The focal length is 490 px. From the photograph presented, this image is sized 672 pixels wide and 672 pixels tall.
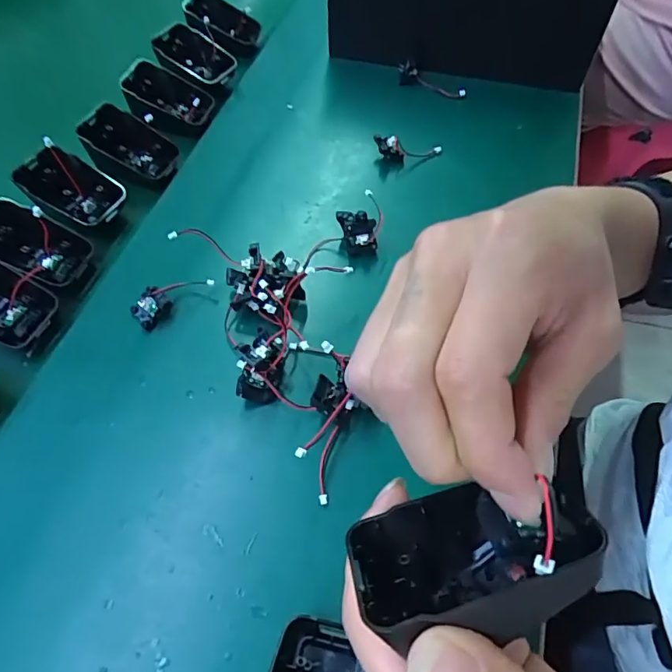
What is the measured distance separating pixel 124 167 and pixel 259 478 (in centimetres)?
26.8

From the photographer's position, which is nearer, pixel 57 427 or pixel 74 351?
pixel 57 427

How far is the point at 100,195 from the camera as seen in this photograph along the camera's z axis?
1.216ft

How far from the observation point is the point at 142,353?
304mm

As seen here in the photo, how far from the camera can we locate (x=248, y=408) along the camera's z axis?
11.21 inches

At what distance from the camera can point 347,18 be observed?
468mm

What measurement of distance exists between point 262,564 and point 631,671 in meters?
0.231

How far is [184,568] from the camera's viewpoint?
237 mm

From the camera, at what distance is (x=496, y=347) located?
12.9cm

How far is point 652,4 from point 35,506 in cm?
95.3

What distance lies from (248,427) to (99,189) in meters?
0.223

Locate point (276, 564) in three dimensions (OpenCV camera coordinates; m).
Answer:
(-0.029, 0.111, 0.239)

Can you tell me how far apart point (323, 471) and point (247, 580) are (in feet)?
0.206

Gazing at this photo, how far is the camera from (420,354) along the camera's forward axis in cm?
13.5

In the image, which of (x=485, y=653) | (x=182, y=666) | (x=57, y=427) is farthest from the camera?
(x=57, y=427)

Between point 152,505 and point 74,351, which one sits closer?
point 152,505

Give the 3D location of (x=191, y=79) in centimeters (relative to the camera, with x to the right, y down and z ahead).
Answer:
(-12.9, -22.9, 44.1)

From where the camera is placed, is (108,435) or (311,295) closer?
(108,435)

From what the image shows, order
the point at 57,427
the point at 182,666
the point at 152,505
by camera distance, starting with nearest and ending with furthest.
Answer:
1. the point at 182,666
2. the point at 152,505
3. the point at 57,427

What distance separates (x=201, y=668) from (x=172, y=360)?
161mm

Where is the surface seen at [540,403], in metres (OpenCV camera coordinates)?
(0.061, 0.020, 0.148)

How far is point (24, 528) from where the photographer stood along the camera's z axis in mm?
250

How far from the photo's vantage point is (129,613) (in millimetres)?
227
